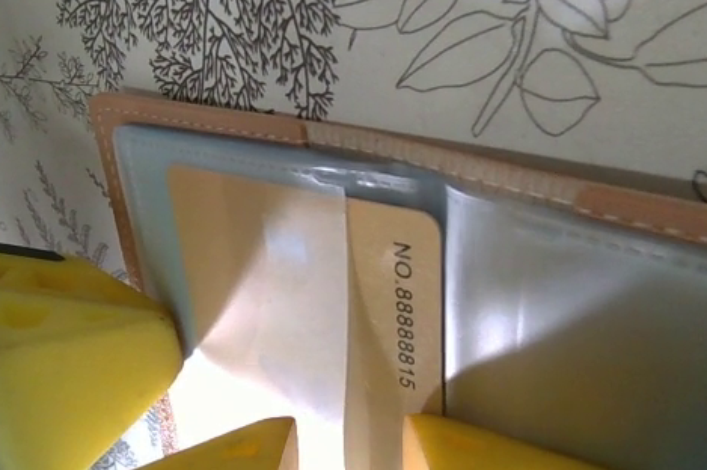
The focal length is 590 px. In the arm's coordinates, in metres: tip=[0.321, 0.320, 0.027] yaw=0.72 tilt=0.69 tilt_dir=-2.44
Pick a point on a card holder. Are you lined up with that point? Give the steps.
Card holder: pixel (629, 332)
Where the gripper would land if lowered straight down: (385, 414)
Gap right in the picture ≈ 0.033 m
Gap up in the picture ≈ 0.031 m
Picture right, in the arm's axes = (cos(yaw), sin(yaw)) = (cos(0.72), sin(0.72)) = (0.752, 0.659)
Picture up, in the arm's axes = (-sin(yaw), cos(yaw)) = (-0.659, 0.752)
Move = gap right · picture right + gap up · picture up = 0.033 · (0.752, 0.659) + 0.031 · (-0.659, 0.752) = (0.004, 0.045) m
Goal = tip + move = (0.321, 0.320) + (0.004, 0.045) = (0.325, 0.365) m
Distance to move = √(0.004² + 0.045²) = 0.045 m
Lined up (within 0.02 m)? 0.045 ≥ 0.02, so no
